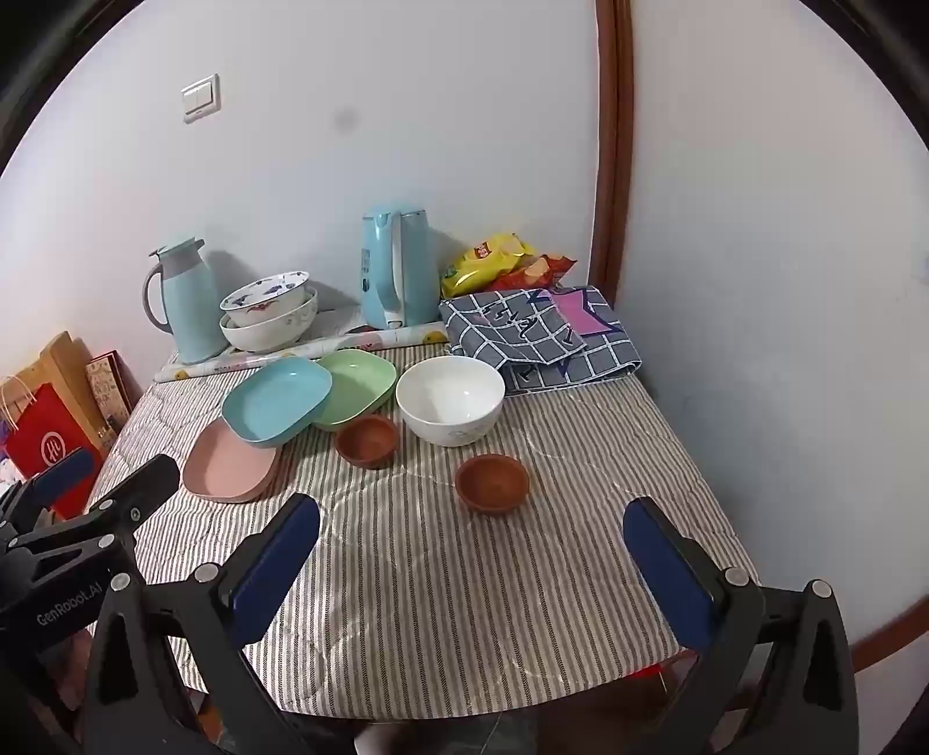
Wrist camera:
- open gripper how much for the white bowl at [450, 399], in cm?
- 11.8 centimeters
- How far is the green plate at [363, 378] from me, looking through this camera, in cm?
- 50.3 centimeters
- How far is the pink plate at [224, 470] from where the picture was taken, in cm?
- 36.5 centimeters
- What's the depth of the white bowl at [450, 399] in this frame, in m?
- 0.442 meters
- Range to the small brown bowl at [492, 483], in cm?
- 35.9 centimeters
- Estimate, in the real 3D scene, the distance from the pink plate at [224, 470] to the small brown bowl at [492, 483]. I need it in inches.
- 13.2 inches
